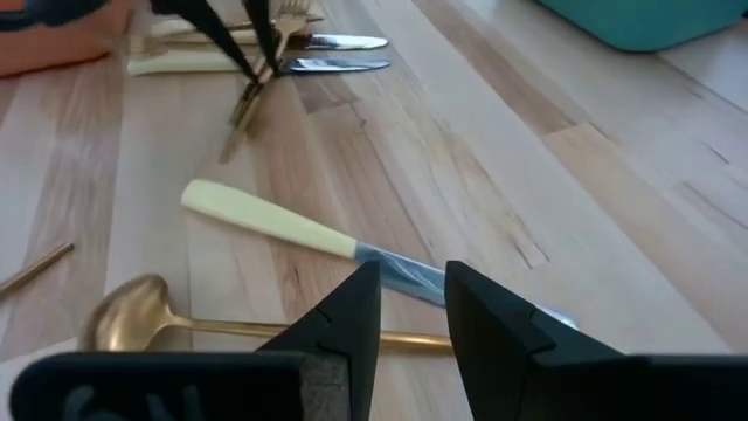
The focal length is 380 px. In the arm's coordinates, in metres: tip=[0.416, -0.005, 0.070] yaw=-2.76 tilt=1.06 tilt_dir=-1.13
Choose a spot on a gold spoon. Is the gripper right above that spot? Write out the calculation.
Gold spoon: at (131, 316)
Going straight down, the gripper lands at: (423, 360)
Error right in the picture ~ -0.131 m
Error up in the picture ~ 0.017 m
Picture right, in the arm's axes = (cos(yaw), sin(yaw)) = (cos(-2.76), sin(-2.76)) = (-0.928, -0.372)
Picture up, in the arm's axes = (-sin(yaw), cos(yaw)) = (0.372, -0.928)
Move = error right * picture right + error up * picture up = -0.131 * (-0.928, -0.372) + 0.017 * (0.372, -0.928) = (0.128, 0.033) m
New position = tip + move = (0.416, -0.005) + (0.128, 0.033) = (0.544, 0.028) m
Distance to move = sqrt(0.128**2 + 0.033**2) = 0.132 m
Lined up (within 0.02 m)? 0.132 >= 0.02, so no
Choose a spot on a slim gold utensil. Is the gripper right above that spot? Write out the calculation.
Slim gold utensil: at (19, 280)
Going straight down, the gripper lands at: (423, 360)
Error right in the picture ~ -0.213 m
Error up in the picture ~ 0.044 m
Picture right, in the arm's axes = (cos(yaw), sin(yaw)) = (cos(-2.76), sin(-2.76)) = (-0.928, -0.372)
Picture up, in the arm's axes = (-sin(yaw), cos(yaw)) = (0.372, -0.928)
Move = error right * picture right + error up * picture up = -0.213 * (-0.928, -0.372) + 0.044 * (0.372, -0.928) = (0.214, 0.038) m
New position = tip + move = (0.416, -0.005) + (0.214, 0.038) = (0.630, 0.033) m
Distance to move = sqrt(0.214**2 + 0.038**2) = 0.217 m
Lined up (within 0.02 m)? 0.217 >= 0.02, so no
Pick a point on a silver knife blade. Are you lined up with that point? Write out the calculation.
Silver knife blade: at (297, 64)
Going straight down, the gripper lands at: (423, 360)
Error right in the picture ~ -0.087 m
Error up in the picture ~ 0.235 m
Picture right, in the arm's axes = (cos(yaw), sin(yaw)) = (cos(-2.76), sin(-2.76)) = (-0.928, -0.372)
Picture up, in the arm's axes = (-sin(yaw), cos(yaw)) = (0.372, -0.928)
Move = error right * picture right + error up * picture up = -0.087 * (-0.928, -0.372) + 0.235 * (0.372, -0.928) = (0.168, -0.186) m
New position = tip + move = (0.416, -0.005) + (0.168, -0.186) = (0.584, -0.191) m
Distance to move = sqrt(0.168**2 + (-0.186)**2) = 0.251 m
Lined up (within 0.02 m)? 0.251 >= 0.02, so no
